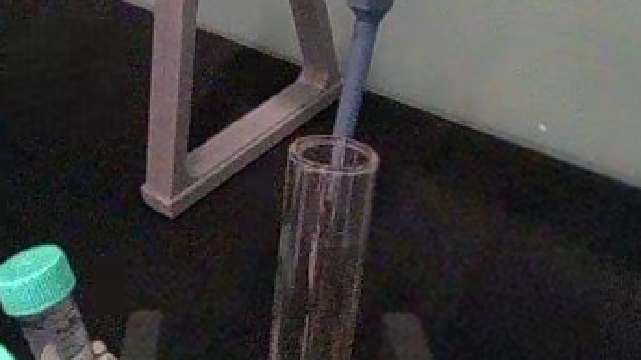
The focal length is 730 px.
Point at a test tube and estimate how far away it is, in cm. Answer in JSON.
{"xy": [328, 171], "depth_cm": 13.9}
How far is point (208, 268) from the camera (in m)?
0.373
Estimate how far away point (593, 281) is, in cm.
34.4
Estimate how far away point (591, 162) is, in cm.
41.5
